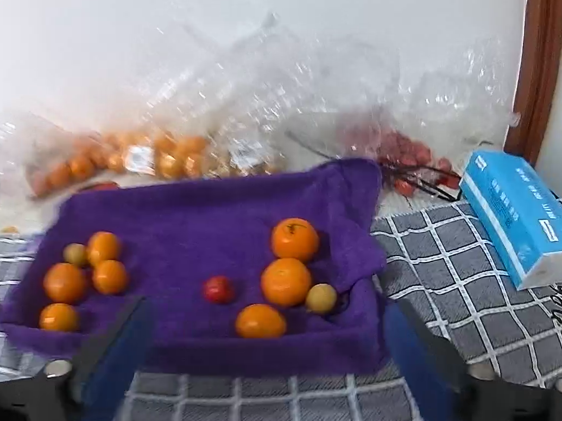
Measure the width of the big orange @ <285, 282> from the image. Measure in cm.
Answer:
4.2
Based on this photo, what's the distance between the yellowish fruit @ <322, 297> and the big orange @ <285, 282>, in cm?
Answer:
3.1
